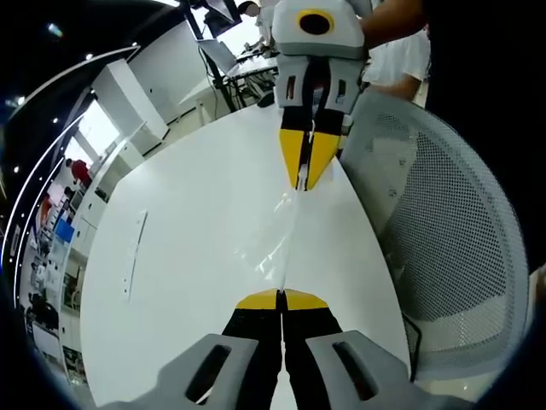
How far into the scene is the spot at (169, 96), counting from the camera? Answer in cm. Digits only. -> 326.2
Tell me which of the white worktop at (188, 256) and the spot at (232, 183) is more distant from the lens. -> spot at (232, 183)
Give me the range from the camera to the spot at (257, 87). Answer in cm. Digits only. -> 156.8
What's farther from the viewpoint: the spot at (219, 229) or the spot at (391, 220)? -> spot at (219, 229)
